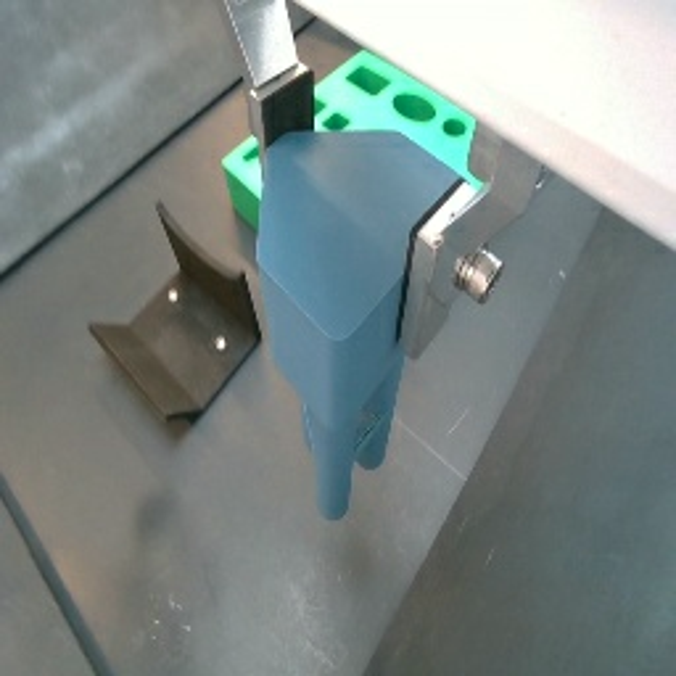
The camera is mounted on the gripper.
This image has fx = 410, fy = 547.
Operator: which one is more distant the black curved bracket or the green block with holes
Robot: the green block with holes
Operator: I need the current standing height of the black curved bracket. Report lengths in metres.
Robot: 0.058 meters
